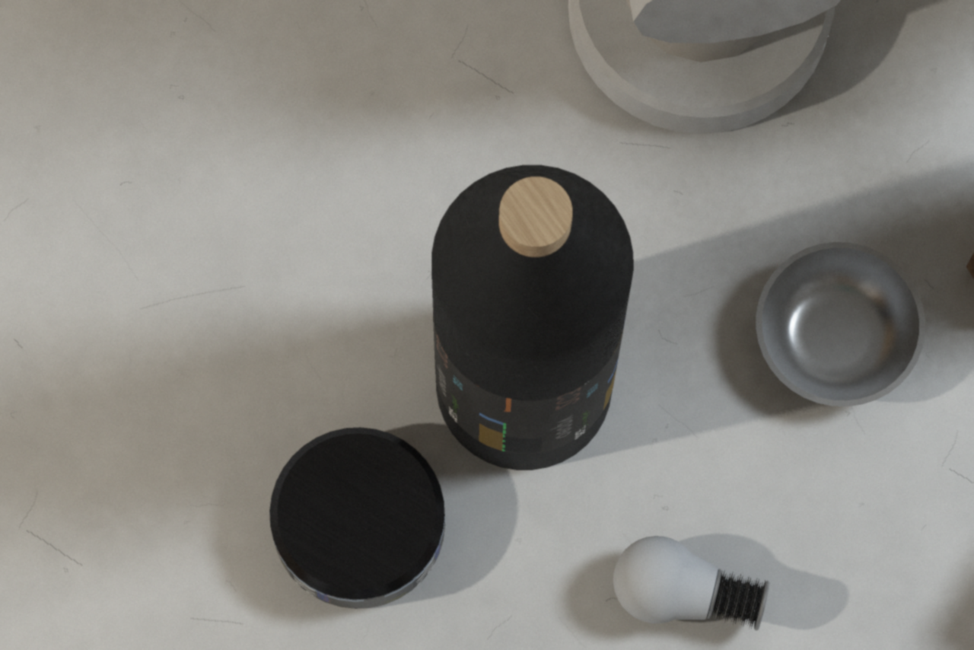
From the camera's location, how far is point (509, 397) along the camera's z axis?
1.560m

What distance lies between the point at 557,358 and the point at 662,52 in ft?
0.947

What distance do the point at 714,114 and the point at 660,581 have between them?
24.0 centimetres

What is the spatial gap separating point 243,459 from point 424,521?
0.342 feet

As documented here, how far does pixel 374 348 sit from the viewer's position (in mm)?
1726

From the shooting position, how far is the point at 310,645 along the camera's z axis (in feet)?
5.542

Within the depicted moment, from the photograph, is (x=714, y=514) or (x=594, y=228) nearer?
(x=594, y=228)

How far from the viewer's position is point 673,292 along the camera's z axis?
1734 millimetres

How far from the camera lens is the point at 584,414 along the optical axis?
5.346 feet

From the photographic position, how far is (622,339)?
5.668 feet

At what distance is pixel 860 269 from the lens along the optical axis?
5.653 ft

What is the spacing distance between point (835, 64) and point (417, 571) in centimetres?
34.3

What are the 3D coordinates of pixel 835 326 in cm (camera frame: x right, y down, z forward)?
(17.4, 0.1, 172.6)

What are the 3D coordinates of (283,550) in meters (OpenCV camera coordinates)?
(-0.098, 0.109, 1.667)

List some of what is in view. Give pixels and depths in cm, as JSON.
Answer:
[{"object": "bottle", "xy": [529, 313], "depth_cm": 146.4}, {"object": "can", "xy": [358, 517], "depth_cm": 166.9}]

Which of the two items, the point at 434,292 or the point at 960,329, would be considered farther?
the point at 960,329

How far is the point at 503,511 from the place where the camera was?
1706 mm
